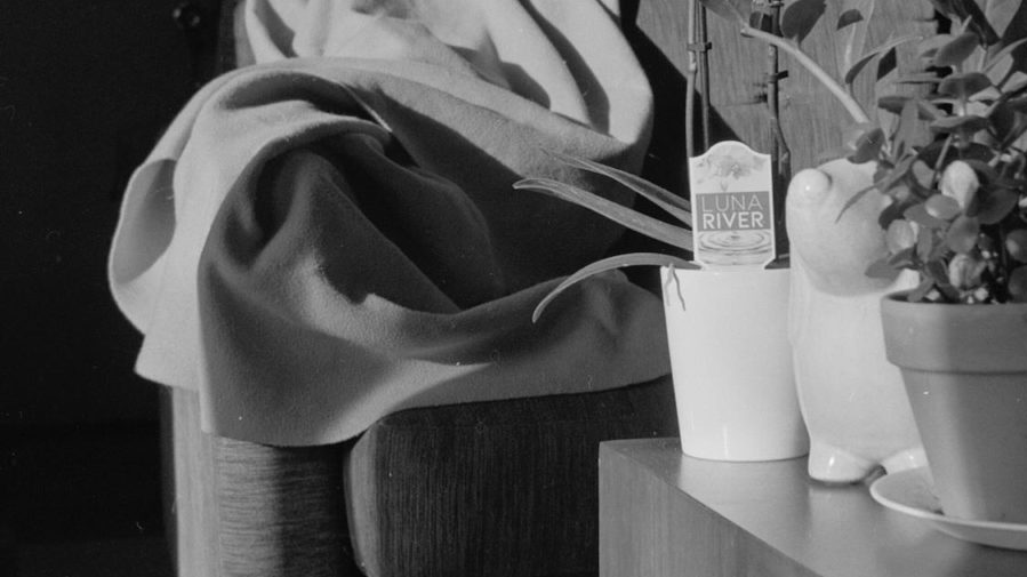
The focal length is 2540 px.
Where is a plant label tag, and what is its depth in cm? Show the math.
Position in the image: (732, 207)
Opposite edges: (728, 143), (736, 267)
Span in the image = √((736 − 728)² + (267 − 143)²) = 124 px
Real span ≈ 9.4 cm
Depth = focal length × real span / span in the image = 2540 × 9.4 / 124 = 192.5 cm
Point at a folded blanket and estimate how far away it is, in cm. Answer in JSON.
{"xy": [390, 183], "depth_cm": 284.1}
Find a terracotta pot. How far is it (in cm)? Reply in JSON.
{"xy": [1017, 400], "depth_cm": 158.4}
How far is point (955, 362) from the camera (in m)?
1.58
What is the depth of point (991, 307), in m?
1.57
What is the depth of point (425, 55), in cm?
319.1
